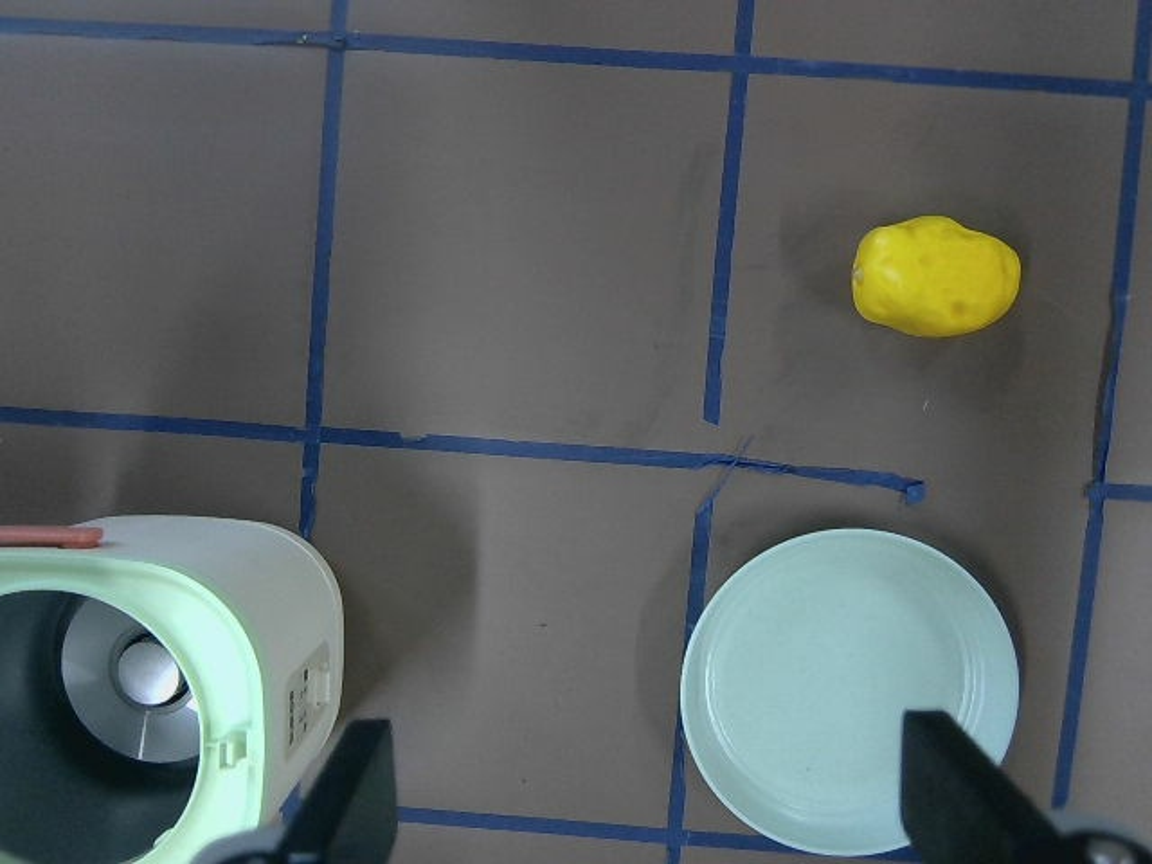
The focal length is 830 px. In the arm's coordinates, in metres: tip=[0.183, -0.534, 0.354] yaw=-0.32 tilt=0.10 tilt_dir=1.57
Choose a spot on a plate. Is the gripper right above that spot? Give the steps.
Plate: at (846, 629)
Where the gripper would land: (619, 524)
Error right in the image ≈ 0.137 m
Error up in the image ≈ -0.065 m
Image right, in the arm's axes = (cos(yaw), sin(yaw)) = (cos(-0.32), sin(-0.32)) = (0.949, -0.315)
Image up, in the arm's axes = (-sin(yaw), cos(yaw)) = (0.315, 0.949)
Move = error right × image right + error up × image up = 0.137 × (0.949, -0.315) + (-0.065) × (0.315, 0.949) = (0.110, -0.105) m
Target = tip + move = (0.183, -0.534) + (0.110, -0.105) = (0.293, -0.639) m
Distance to move = √(0.110² + (-0.105)²) = 0.152 m
Lined up (within 0.02 m)? 0.152 ≥ 0.02, so no
